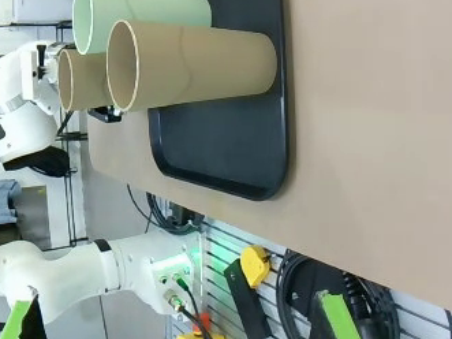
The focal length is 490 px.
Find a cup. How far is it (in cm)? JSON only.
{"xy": [100, 6], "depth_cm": 52.2}
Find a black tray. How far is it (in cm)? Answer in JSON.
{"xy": [227, 146], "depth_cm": 60.2}
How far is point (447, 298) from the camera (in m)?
0.33
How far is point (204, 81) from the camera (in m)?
0.46
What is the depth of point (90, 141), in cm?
114.5
